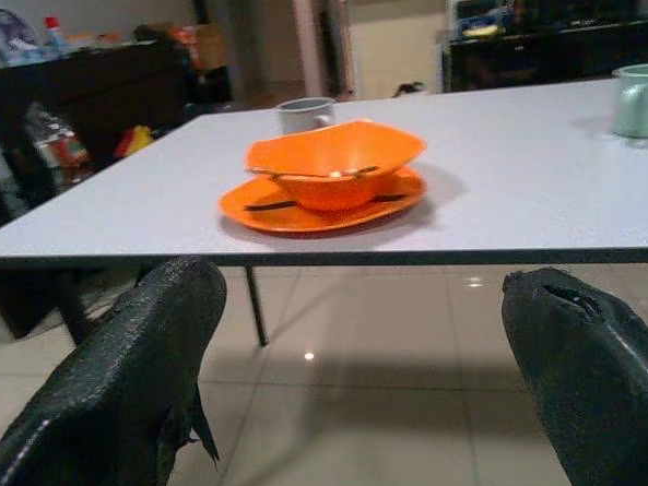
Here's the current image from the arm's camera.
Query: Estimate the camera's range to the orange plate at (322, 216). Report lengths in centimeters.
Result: 44.5 cm
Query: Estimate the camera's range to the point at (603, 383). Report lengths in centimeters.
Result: 6.6 cm
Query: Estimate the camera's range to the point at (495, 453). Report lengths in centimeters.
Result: 90.2 cm
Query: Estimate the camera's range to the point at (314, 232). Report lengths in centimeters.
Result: 43.0 cm
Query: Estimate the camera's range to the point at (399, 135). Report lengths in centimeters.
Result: 49.0 cm
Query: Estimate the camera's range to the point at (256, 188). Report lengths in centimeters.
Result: 52.3 cm
